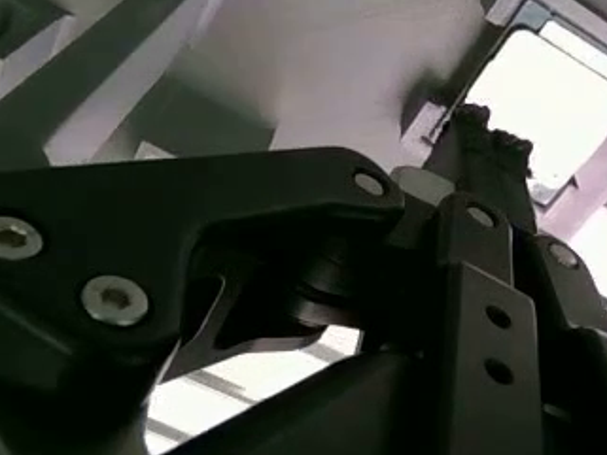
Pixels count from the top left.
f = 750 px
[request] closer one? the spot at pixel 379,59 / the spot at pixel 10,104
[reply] the spot at pixel 10,104
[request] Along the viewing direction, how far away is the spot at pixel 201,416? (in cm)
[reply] ~34cm
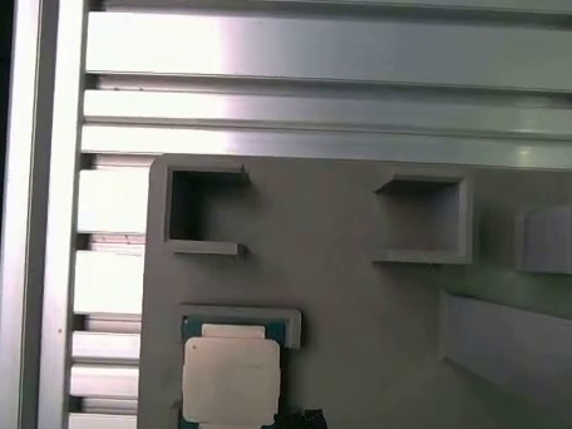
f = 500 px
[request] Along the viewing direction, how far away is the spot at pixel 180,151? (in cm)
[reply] ~25cm
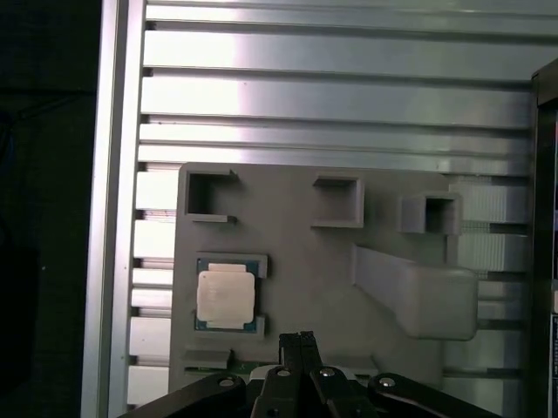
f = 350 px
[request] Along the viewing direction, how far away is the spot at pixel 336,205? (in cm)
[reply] ~28cm
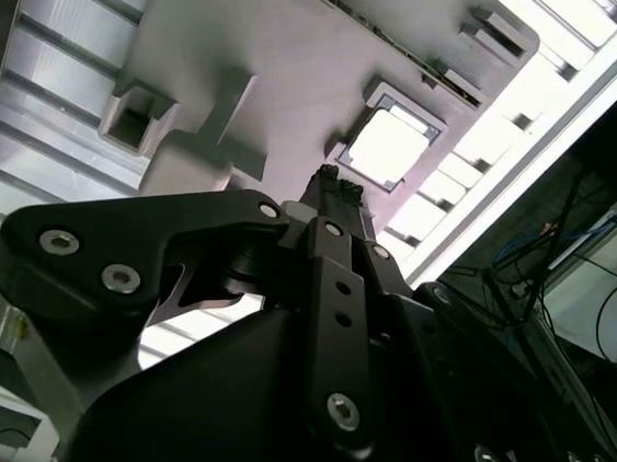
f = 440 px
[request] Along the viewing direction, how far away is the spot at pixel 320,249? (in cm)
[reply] ~11cm
